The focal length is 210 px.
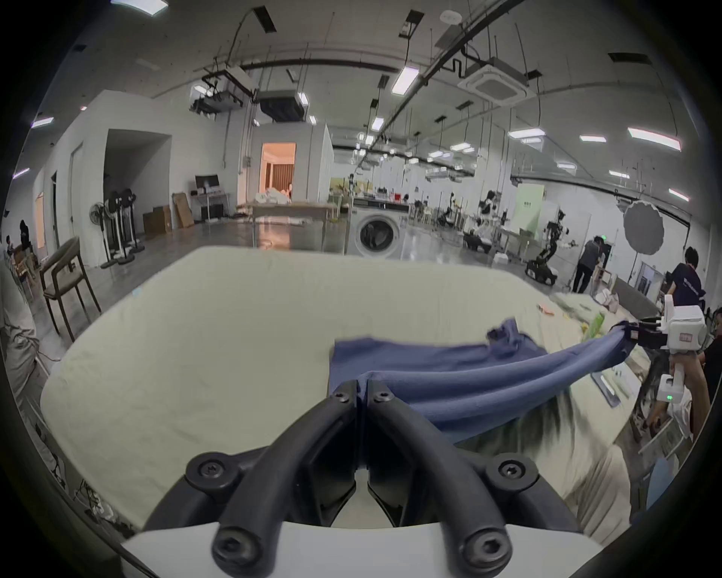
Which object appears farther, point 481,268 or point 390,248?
point 390,248

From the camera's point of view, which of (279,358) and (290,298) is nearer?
(279,358)

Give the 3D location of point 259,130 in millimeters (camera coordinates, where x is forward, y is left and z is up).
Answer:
(4911, 3163, 4932)

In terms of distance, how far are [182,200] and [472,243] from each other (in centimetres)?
696.8

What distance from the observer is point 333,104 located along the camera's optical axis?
6.321 m

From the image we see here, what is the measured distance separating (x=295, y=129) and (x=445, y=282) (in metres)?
6.856

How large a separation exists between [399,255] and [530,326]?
170.0 cm

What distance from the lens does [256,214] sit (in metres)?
1.859

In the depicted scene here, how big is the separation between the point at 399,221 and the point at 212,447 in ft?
7.049

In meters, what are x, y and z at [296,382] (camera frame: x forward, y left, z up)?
(0.358, 0.120, -0.171)

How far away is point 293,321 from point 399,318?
293 mm

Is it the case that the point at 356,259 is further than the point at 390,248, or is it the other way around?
the point at 390,248

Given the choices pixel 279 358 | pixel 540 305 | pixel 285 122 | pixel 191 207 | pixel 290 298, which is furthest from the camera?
pixel 285 122

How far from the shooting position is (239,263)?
2.662 feet

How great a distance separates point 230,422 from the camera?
25.2 cm

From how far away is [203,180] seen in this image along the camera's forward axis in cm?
392.1

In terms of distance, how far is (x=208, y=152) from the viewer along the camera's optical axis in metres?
4.037

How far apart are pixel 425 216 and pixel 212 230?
22.517 ft

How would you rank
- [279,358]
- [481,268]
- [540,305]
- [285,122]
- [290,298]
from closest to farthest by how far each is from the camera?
[279,358] → [290,298] → [540,305] → [481,268] → [285,122]

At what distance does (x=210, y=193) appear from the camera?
423.0cm

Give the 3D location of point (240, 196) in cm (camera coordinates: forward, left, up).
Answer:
(532.3, 362.2, 279.3)

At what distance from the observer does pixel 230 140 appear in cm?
436.2

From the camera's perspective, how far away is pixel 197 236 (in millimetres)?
3284
